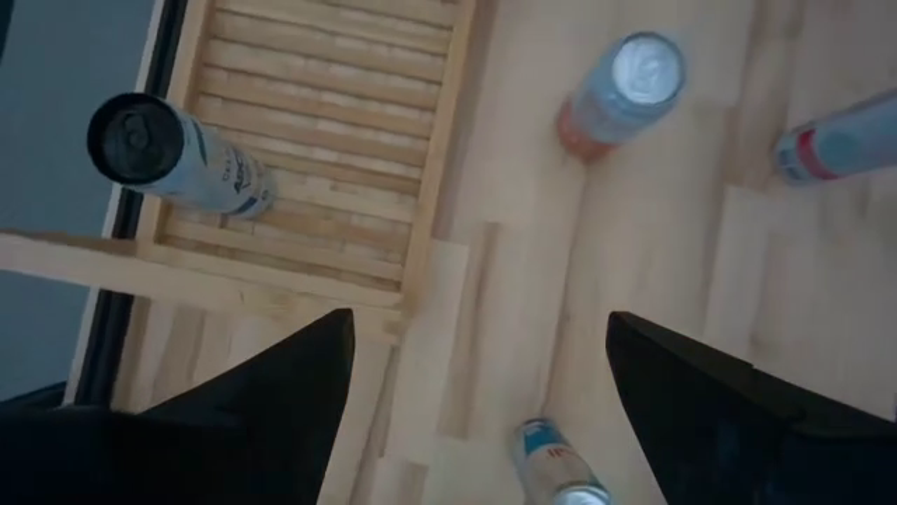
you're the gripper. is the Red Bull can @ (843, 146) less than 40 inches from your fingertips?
Yes

